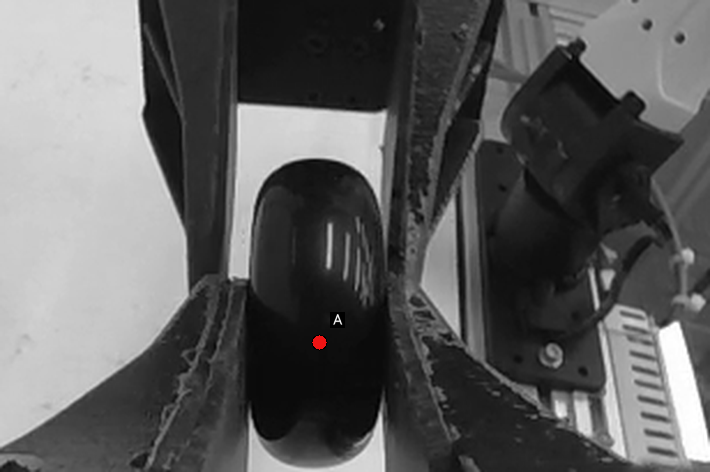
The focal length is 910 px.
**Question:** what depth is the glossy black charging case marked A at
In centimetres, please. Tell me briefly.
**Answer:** I'd estimate 12.5 centimetres.

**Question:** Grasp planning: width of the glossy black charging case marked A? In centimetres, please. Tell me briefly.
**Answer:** It measures about 1.9 centimetres.

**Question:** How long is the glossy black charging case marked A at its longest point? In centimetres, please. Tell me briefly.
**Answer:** My estimate is 4.7 centimetres.

